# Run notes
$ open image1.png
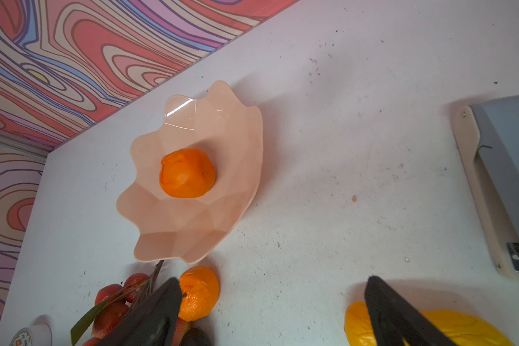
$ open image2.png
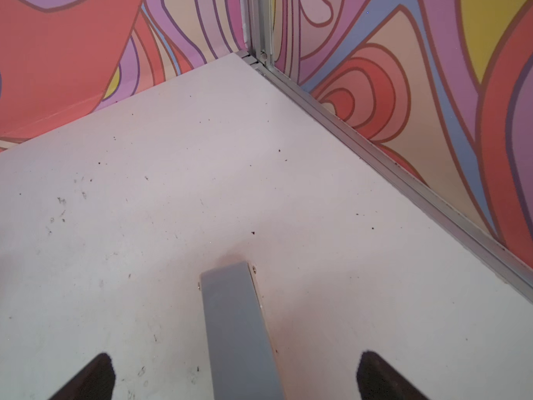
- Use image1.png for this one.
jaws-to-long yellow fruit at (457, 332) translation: 0.144 meters right, 0.080 meters down, 0.020 meters forward.
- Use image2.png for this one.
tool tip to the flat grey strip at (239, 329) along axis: 0.038 meters.
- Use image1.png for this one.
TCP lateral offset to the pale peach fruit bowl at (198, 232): 0.100 meters left.
